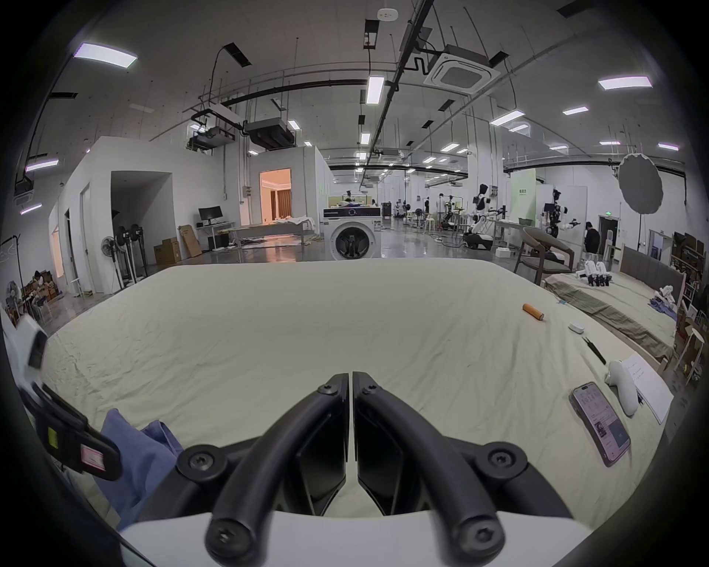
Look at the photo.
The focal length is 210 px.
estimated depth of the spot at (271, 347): 15.3 inches
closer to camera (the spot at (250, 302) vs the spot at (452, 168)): the spot at (250, 302)
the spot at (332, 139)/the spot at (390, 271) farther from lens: the spot at (332, 139)
